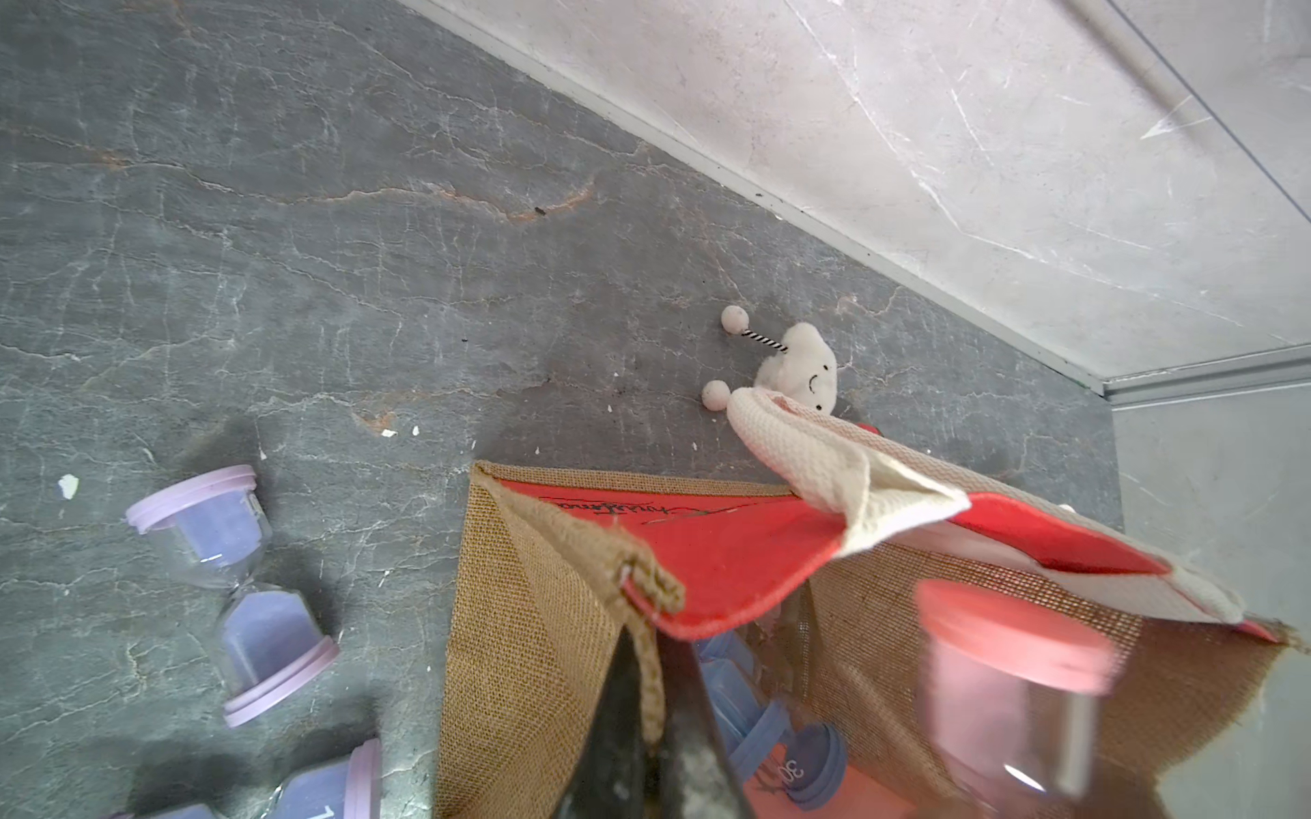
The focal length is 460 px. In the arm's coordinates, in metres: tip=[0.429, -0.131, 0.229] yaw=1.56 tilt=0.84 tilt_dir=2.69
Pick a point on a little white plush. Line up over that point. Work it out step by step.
Little white plush: at (795, 366)
Spot straight below the gripper: (506, 571)
Offset right in the picture ~ 0.197 m
Offset up in the picture ~ 0.135 m
Picture right, in the arm's axes = (cos(yaw), sin(yaw)) = (cos(1.56), sin(1.56)) = (0.011, 1.000)
Picture up, in the arm's axes = (-sin(yaw), cos(yaw)) = (-1.000, 0.011)
Move = offset right * picture right + offset up * picture up = 0.197 * (0.011, 1.000) + 0.135 * (-1.000, 0.011) = (-0.133, 0.198) m
Goal = tip + move = (0.429, -0.131) + (-0.133, 0.198) = (0.296, 0.067) m
Length of the move = sqrt((-0.133)**2 + 0.198**2) = 0.239 m
Lined up before the move (within 0.02 m)? 0.239 >= 0.02, so no
